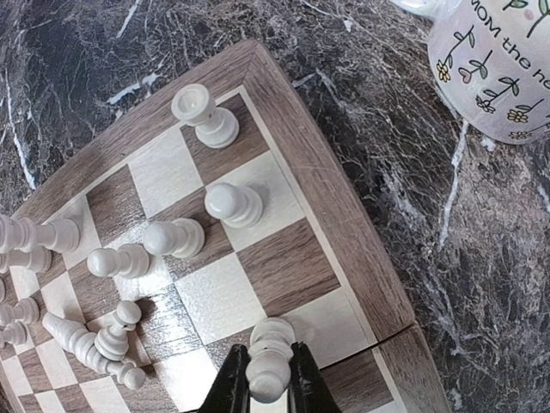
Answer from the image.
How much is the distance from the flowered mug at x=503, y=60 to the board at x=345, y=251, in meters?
Best guess: 0.094 m.
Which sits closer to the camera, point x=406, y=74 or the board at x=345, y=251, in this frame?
The nearer one is the board at x=345, y=251.
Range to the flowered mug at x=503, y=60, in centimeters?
It's 7.2 cm away.
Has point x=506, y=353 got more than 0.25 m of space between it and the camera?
no
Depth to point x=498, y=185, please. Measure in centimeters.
About 11.9 cm.
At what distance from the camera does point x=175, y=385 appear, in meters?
0.113 m, roughly.
